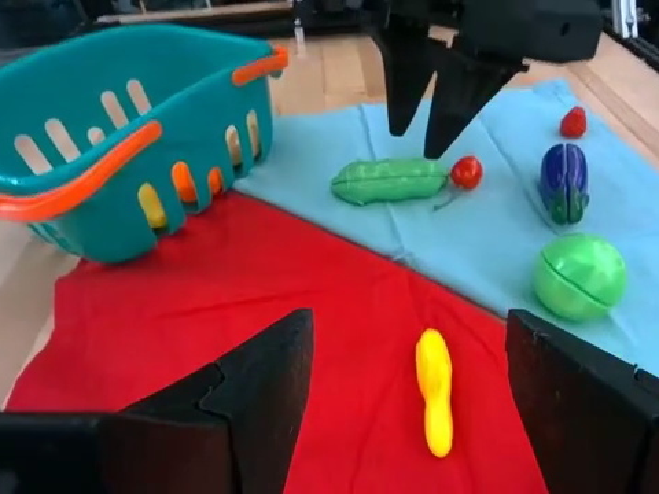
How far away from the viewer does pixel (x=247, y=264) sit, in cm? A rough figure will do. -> about 31 cm
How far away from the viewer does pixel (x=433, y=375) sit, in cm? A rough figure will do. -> about 22 cm
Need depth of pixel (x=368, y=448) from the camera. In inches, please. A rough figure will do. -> about 8 in
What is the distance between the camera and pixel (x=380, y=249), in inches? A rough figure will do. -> about 12 in
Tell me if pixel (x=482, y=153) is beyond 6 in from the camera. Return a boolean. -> true
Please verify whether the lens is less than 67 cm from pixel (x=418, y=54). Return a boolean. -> true
